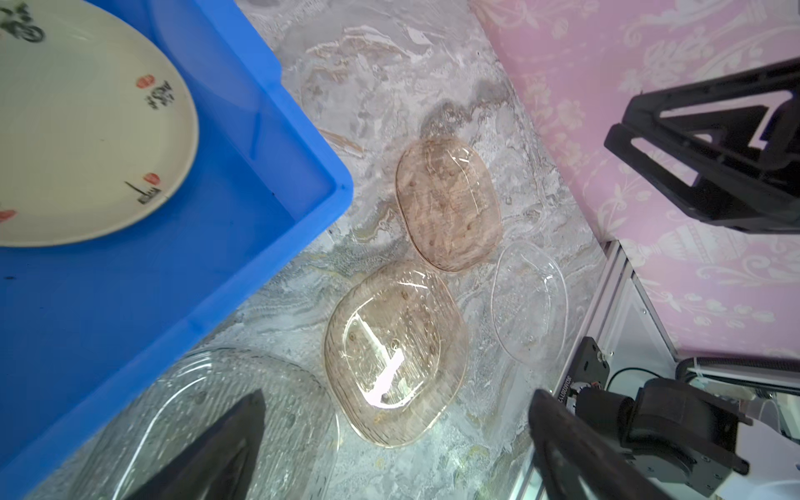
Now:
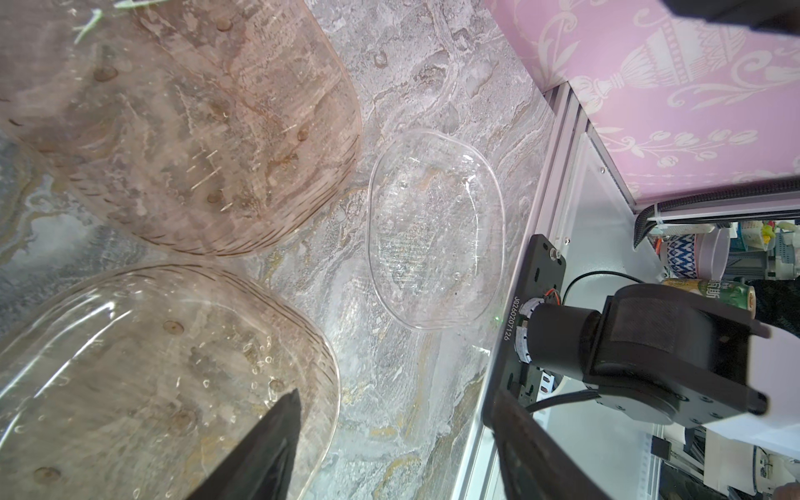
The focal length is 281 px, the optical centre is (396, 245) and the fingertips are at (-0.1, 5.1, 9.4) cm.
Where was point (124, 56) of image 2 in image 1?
[419, 178]
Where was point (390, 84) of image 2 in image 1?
[511, 214]
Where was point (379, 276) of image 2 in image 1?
[488, 315]
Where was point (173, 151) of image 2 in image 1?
[423, 218]
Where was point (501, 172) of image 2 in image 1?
[567, 283]
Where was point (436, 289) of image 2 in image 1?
[517, 341]
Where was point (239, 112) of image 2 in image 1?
[448, 209]
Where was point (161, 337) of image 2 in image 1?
[398, 297]
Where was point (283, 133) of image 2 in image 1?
[462, 223]
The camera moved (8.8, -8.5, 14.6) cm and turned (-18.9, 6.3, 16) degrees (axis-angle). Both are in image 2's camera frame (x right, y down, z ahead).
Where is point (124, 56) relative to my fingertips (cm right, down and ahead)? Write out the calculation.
Same point in image 1: (419, 178)
Lens distortion: small
Corrected for the turn = (419, 178) rotated by (18.9, -6.3, -16) degrees = (353, 68)
Parallax in x = 353 - 124 = 229 px
Pixels from centre = 353 - 396 = -43 px
Depth = (focal length * move right - pixels from centre * move ahead) / parallax = (281 * 8.8 - (-43) * 14.6) / 229 = (2472.8 - (-627.8)) / 229 = 3100.6 / 229 = 13.5 cm
Right of the camera: about -13.1 cm
Down from the camera: about -8.5 cm
From the fingertips = (right, down, depth) - fingertips = (-13.1, -8.5, 13.5) - (-0.1, 5.1, 9.4) = (-13.0, -13.6, 4.1) cm
Is that point where the fingertips would close? no
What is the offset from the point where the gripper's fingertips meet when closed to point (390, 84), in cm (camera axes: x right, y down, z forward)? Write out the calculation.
Same point in image 1: (511, 214)
Lens distortion: small
Corrected for the turn = (511, 214) rotated by (18.9, -6.3, -16) degrees = (460, 87)
Parallax in x = 460 - 390 = 70 px
Pixels from centre = 460 - 396 = 64 px
Depth = (focal length * move right - pixels from centre * move ahead) / parallax = (281 * 8.8 - 64 * 14.6) / 70 = (2472.8 - 934.4) / 70 = 1538.4 / 70 = 22.0 cm
Right of the camera: about -0.5 cm
Down from the camera: about -11.8 cm
From the fingertips = (right, down, depth) - fingertips = (-0.5, -11.8, 22.0) - (-0.1, 5.1, 9.4) = (-0.4, -16.9, 12.6) cm
Is that point where the fingertips would close? no
